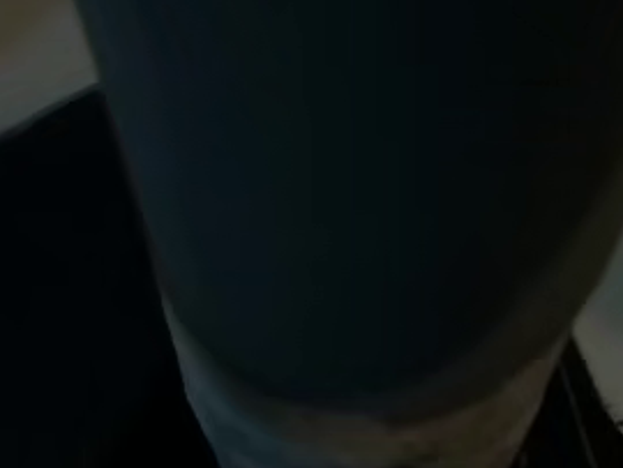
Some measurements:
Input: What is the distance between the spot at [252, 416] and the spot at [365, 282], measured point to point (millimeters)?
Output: About 13 mm.
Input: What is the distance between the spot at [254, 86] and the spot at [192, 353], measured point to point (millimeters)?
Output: About 21 mm.
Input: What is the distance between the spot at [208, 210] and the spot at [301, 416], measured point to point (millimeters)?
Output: About 15 mm.
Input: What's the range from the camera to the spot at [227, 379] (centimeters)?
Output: About 6.3 cm.
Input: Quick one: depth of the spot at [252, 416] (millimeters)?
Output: About 63 mm.
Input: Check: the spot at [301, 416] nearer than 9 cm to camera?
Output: Yes.
